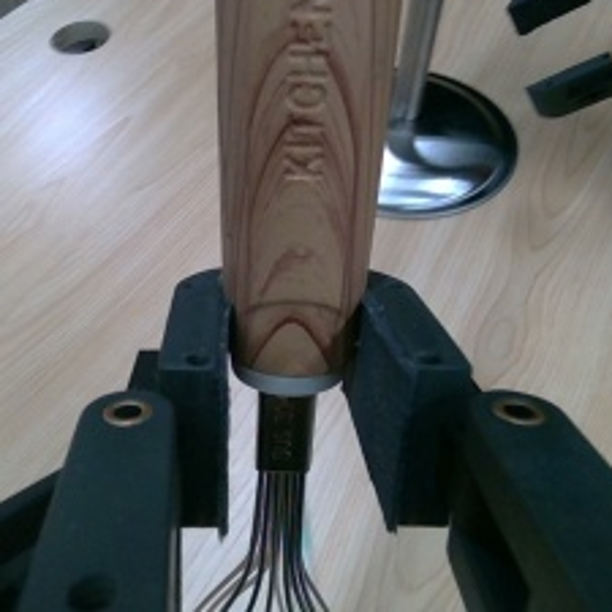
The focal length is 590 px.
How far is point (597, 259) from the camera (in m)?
0.32
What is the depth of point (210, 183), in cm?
37.2
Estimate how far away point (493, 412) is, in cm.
7.1
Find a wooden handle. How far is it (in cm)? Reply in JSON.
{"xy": [306, 9], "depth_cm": 7.4}
